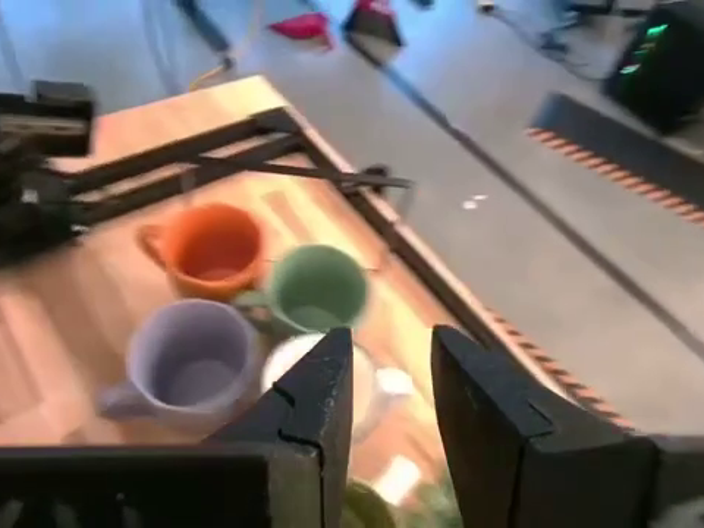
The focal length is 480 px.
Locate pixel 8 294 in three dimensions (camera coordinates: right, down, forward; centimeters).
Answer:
(-35.9, 3.1, 48.9)

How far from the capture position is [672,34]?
227.7 cm

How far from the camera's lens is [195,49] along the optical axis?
87.93 inches

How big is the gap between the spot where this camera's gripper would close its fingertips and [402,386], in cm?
26.2

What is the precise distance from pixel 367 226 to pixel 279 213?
4.57 inches

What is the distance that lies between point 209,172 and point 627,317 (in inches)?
64.67

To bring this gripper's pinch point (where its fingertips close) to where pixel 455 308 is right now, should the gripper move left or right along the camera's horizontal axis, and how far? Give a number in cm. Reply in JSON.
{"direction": "right", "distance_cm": 11.3}

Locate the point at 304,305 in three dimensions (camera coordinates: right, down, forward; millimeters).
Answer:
(-47, 41, 472)

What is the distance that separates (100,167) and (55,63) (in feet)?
6.073

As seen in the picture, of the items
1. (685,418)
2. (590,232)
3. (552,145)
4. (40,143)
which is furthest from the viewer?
(552,145)

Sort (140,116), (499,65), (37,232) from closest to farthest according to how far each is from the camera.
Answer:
(37,232) < (140,116) < (499,65)

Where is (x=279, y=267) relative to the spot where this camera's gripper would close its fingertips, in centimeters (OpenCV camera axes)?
(-7.1, -1.5, 29.3)

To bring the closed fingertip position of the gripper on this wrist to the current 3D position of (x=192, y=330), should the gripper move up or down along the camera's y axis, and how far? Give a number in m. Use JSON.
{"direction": "down", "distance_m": 0.034}

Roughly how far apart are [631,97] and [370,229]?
2.544m

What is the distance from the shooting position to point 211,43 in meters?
2.288

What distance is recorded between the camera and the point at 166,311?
1.158 ft

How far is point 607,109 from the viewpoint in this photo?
8.322 feet

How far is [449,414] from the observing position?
90 millimetres

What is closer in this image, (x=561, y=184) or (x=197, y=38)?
(x=561, y=184)

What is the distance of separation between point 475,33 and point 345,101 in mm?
1154

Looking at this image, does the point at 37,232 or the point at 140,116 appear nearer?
the point at 37,232

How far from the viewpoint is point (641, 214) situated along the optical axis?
207.0 cm

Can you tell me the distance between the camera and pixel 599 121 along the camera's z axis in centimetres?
245.3

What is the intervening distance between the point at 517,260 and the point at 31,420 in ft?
5.436

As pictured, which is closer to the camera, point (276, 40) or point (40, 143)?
point (40, 143)

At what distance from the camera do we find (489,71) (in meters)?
2.574

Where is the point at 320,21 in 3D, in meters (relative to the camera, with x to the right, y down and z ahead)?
(-0.168, -1.296, 2.523)
